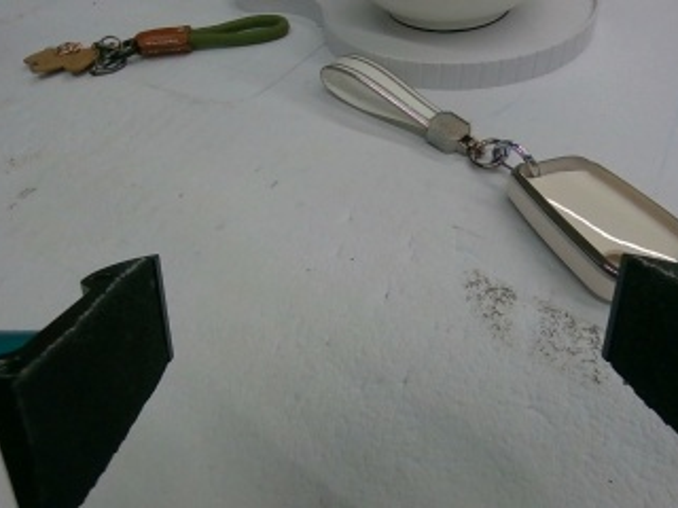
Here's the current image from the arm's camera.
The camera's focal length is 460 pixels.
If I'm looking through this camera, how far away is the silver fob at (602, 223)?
Approx. 165 mm
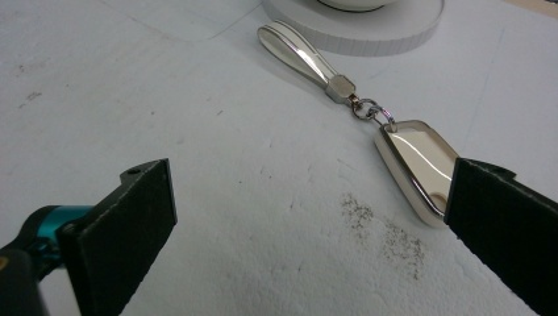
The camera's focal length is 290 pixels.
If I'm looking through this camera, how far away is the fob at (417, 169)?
Approx. 161 mm
